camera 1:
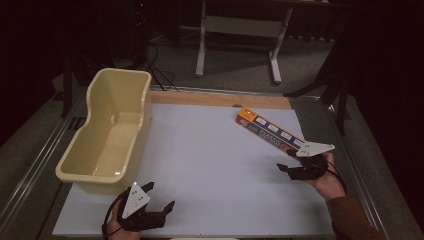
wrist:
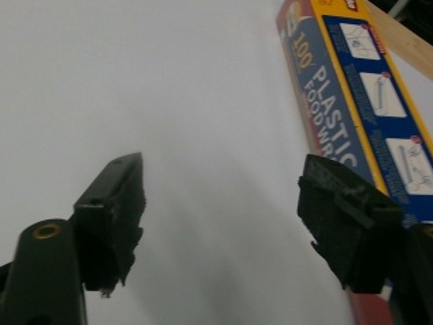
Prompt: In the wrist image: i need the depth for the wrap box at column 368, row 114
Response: 19.6 cm

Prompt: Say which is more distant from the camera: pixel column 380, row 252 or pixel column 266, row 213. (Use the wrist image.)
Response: pixel column 266, row 213

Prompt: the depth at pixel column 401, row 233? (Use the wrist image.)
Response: 7.1 cm

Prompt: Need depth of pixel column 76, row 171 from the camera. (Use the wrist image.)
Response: 18.8 cm

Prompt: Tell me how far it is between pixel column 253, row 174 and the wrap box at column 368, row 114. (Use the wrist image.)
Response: 8.4 cm

